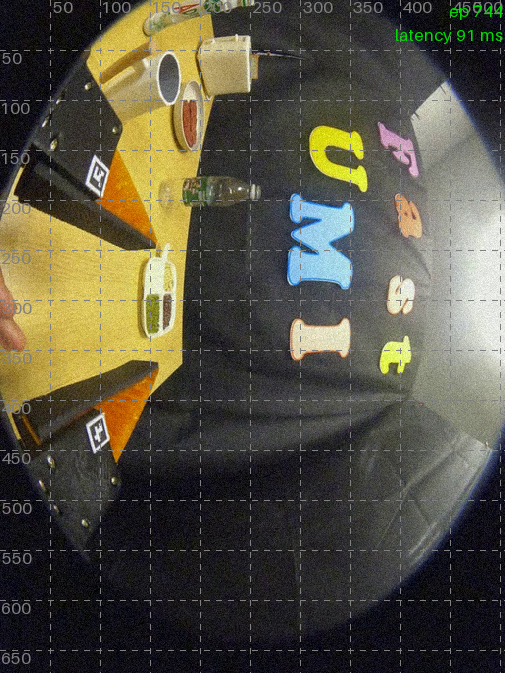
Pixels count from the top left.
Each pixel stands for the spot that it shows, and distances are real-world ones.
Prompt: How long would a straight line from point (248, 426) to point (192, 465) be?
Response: approx. 25.5 centimetres

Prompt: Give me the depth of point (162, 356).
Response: approx. 46.7 centimetres

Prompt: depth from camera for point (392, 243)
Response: approx. 77.2 centimetres

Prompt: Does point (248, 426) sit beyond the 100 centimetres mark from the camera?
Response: no

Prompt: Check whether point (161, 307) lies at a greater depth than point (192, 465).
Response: no

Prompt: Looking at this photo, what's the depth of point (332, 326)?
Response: approx. 83.1 centimetres

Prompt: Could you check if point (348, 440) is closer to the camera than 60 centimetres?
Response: no

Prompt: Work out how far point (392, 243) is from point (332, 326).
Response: approx. 50.8 centimetres

